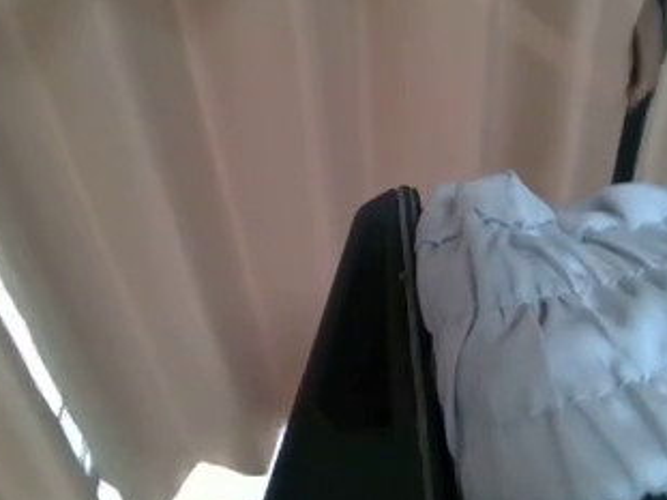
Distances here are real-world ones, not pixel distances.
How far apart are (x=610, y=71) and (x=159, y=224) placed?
63.5 cm

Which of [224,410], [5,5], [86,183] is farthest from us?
[224,410]

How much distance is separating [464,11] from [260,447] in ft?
2.365

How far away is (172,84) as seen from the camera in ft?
2.385

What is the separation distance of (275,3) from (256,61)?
0.214 ft

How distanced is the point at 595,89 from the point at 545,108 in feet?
0.274

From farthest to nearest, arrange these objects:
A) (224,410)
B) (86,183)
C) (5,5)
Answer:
(224,410) > (86,183) > (5,5)

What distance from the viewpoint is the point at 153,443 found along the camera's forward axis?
1048mm

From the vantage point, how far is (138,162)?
2.445 feet

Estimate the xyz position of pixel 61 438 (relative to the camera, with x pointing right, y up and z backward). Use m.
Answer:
(-0.360, -0.249, -0.950)

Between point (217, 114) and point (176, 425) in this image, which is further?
point (176, 425)

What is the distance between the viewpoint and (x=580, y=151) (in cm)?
102.0

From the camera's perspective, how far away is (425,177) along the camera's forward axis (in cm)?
94.2

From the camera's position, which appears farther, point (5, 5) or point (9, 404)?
point (9, 404)

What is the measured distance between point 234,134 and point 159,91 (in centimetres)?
10.5

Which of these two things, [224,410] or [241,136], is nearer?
[241,136]

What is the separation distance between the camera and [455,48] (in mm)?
828

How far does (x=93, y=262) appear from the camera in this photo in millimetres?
835

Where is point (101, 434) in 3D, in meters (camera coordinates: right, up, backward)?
(-0.314, -0.250, -0.974)

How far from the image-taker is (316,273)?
0.939 metres

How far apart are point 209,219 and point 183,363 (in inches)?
8.95

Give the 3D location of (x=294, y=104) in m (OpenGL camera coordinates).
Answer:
(-0.042, 0.163, -0.778)

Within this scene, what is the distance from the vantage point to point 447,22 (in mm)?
804
